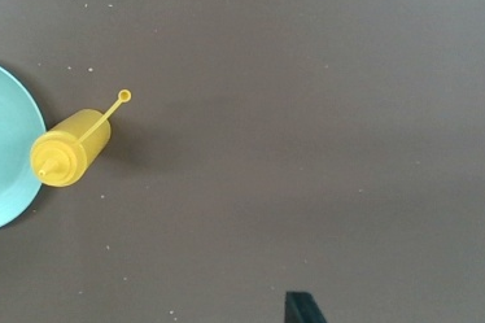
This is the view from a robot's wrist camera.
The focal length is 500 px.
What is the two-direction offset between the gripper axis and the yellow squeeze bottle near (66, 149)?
To center the yellow squeeze bottle near (66, 149) on the tool axis, the gripper moves 73 mm to the left and 9 mm up.

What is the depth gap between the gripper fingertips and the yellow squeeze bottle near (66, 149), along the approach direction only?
The along-axis distance from the fingertips to the yellow squeeze bottle near (66, 149) works out to 238 mm.

